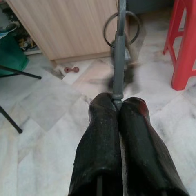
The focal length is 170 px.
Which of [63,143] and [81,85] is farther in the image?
[81,85]

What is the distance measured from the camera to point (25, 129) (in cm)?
102.9

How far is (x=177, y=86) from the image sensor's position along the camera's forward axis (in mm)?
874

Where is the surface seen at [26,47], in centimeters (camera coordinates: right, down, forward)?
(-61.9, -44.3, 145.8)

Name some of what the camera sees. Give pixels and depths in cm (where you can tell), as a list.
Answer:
- thin grey metal rod [119, 49]: 9.2 cm
- ring [138, 27]

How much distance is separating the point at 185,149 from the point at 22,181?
2.630 ft

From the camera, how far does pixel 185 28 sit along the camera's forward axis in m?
0.656

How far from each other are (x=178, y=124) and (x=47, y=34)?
0.908m

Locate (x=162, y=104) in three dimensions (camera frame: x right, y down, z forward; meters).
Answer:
(0.346, 0.031, 0.868)

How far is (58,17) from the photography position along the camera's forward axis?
92.8cm

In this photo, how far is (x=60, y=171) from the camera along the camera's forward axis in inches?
32.40

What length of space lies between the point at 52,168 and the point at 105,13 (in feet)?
2.782

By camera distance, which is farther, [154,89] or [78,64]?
[78,64]

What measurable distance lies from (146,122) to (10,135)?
113.5 cm

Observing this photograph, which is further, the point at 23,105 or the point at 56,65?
the point at 56,65

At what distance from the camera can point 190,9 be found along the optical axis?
1.964 feet

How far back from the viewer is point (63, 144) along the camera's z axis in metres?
0.899

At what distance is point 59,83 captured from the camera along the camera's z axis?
3.846 ft
